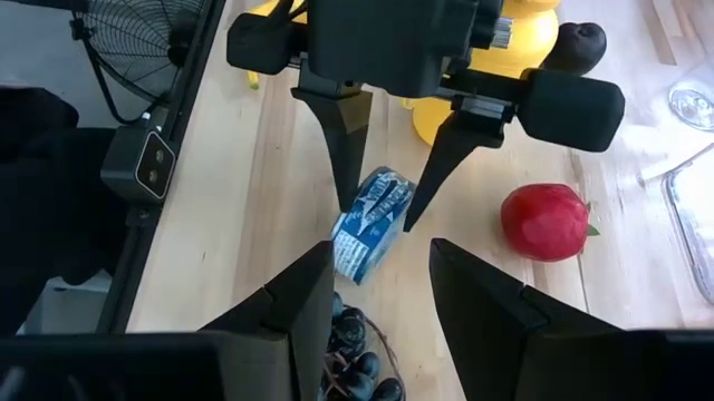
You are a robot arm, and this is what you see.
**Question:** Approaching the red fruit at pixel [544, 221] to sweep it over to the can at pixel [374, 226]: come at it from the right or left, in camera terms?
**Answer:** right

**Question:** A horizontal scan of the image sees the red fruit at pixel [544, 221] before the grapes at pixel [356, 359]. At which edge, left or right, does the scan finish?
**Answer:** left

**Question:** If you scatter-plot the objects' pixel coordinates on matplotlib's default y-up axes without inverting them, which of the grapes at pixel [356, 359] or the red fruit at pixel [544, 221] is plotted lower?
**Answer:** the red fruit

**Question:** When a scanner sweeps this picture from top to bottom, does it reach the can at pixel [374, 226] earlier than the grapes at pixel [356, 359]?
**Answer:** yes

